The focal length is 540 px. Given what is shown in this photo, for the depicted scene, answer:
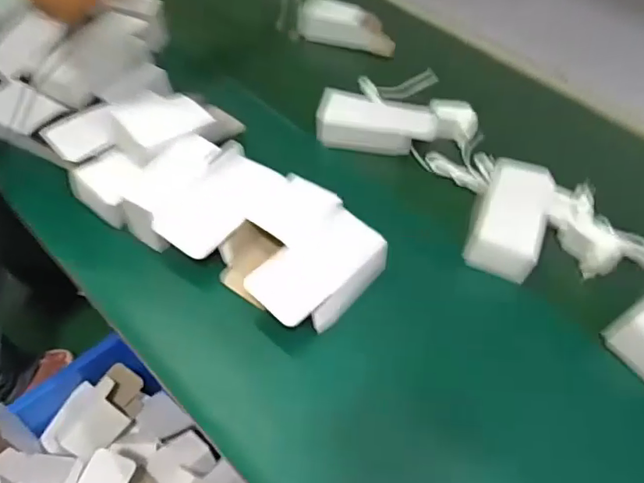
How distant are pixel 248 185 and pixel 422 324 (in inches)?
11.69

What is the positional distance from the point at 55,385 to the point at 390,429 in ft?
1.91

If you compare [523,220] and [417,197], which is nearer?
[523,220]

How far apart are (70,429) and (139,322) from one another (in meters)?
0.47

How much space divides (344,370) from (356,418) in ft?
0.21

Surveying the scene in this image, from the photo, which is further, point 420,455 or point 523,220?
point 420,455

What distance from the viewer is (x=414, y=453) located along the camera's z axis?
2.160 feet

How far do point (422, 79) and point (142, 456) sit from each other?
756 millimetres

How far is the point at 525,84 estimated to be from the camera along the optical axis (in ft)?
3.13

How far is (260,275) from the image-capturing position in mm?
515

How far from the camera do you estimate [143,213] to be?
1.795 ft

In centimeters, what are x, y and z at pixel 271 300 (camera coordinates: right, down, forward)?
(-4.7, 5.5, 50.2)

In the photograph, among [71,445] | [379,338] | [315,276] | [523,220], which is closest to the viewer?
[315,276]

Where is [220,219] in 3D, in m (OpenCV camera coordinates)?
(-0.106, -0.023, 0.557)

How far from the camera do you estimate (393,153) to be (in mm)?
711

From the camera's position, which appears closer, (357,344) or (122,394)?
(357,344)

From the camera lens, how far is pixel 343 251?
1.806ft

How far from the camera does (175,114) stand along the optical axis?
1.985 feet

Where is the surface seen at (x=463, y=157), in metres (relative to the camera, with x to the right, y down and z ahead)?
(0.190, -0.112, 0.719)

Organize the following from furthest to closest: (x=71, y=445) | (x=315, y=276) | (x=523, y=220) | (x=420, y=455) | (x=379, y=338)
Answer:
(x=71, y=445)
(x=379, y=338)
(x=420, y=455)
(x=523, y=220)
(x=315, y=276)

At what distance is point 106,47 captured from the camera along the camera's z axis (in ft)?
2.16

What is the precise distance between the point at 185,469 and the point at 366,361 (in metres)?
0.36

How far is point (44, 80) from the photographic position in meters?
0.62
